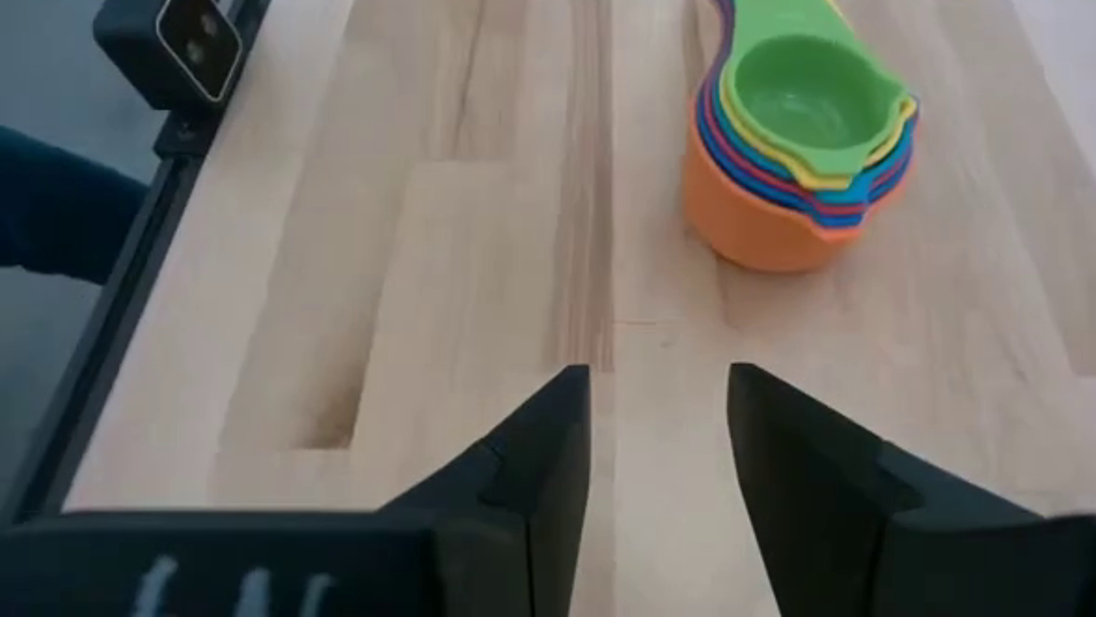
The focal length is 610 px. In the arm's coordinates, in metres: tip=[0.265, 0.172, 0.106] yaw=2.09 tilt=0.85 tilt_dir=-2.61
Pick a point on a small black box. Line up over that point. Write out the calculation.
Small black box: pixel (178, 30)
Where the gripper would land: (635, 496)
Gap right in the image ≈ -0.190 m
Gap up in the image ≈ 0.178 m
Image right, in the arm's axes = (cos(yaw), sin(yaw)) = (cos(2.09), sin(2.09)) = (-0.496, 0.868)
Image up, in the arm's axes = (-sin(yaw), cos(yaw)) = (-0.868, -0.496)
Move = gap right · image right + gap up · image up = -0.190 · (-0.496, 0.868) + 0.178 · (-0.868, -0.496) = (-0.060, -0.253) m
Goal = tip + move = (0.265, 0.172) + (-0.060, -0.253) = (0.205, -0.081) m
Length of the move = √((-0.060)² + (-0.253)²) = 0.260 m
Lined up already (within 0.02 m)? 0.260 ≥ 0.02, so no
